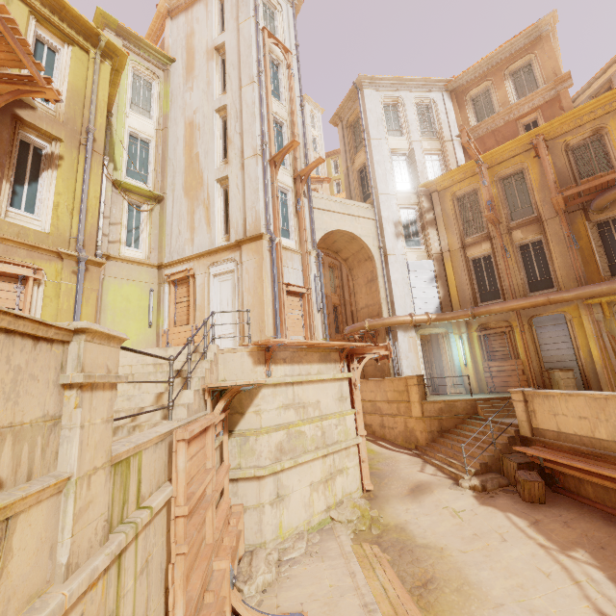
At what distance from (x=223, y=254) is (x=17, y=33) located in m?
7.80

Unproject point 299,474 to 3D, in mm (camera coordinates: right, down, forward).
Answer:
(-227, 4630, 8539)

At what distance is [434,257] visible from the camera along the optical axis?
17859 millimetres

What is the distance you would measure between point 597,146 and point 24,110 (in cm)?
2183

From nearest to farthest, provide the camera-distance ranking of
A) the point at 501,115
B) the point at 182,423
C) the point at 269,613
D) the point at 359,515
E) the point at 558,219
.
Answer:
the point at 182,423 → the point at 269,613 → the point at 359,515 → the point at 558,219 → the point at 501,115

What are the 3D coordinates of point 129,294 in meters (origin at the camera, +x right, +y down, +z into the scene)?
(-7.64, -0.60, 13.18)

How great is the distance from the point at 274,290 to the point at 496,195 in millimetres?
13312

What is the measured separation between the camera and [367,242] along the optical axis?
17688 mm

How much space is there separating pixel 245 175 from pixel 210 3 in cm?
1170

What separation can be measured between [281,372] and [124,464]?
20.0ft

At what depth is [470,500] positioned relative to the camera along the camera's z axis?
9.17 m

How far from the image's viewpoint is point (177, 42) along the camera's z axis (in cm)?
1736

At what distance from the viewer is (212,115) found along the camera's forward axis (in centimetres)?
1505

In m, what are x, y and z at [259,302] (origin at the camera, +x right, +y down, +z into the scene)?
(-1.84, -0.20, 11.66)

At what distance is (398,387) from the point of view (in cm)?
1521

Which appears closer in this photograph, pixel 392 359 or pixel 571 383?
pixel 571 383

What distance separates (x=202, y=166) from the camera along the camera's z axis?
14711 millimetres

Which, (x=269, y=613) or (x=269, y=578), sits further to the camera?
(x=269, y=578)

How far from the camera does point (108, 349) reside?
267cm

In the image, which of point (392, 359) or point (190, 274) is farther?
point (392, 359)

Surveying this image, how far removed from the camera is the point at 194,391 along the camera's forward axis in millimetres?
5758

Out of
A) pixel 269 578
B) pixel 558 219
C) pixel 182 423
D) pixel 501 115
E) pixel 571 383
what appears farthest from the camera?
pixel 501 115

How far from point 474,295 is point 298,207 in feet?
34.6
